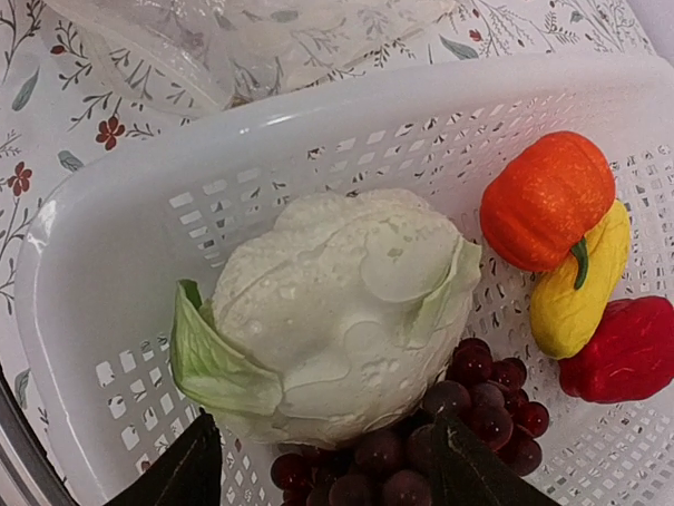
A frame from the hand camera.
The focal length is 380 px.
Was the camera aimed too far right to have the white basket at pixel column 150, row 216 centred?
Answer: yes
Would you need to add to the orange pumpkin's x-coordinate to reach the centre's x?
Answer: no
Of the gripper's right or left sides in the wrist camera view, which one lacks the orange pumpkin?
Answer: left
